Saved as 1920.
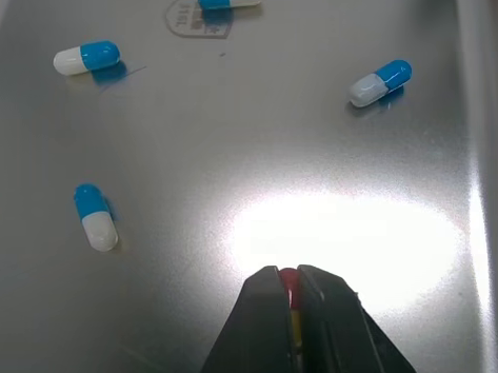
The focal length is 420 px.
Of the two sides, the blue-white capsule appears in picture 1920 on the left.
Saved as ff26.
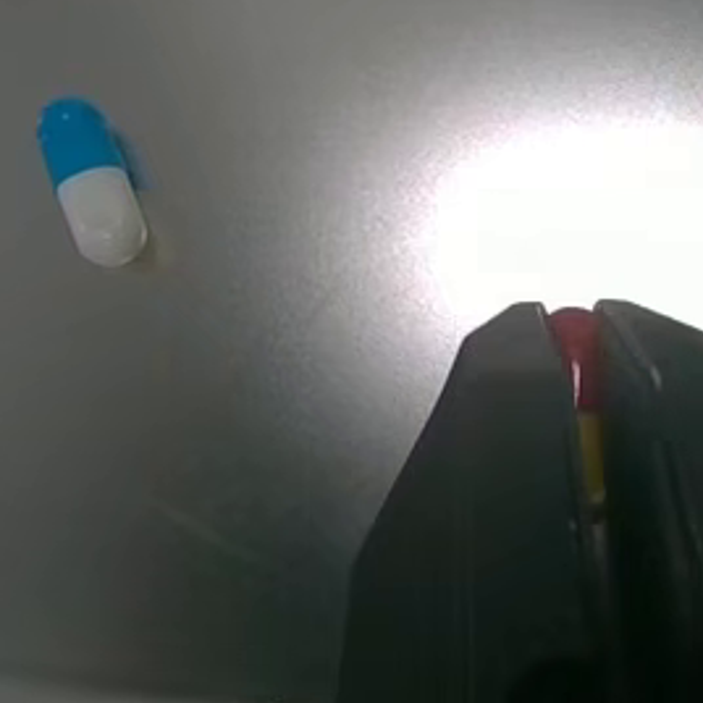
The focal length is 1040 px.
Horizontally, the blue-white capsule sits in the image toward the left.
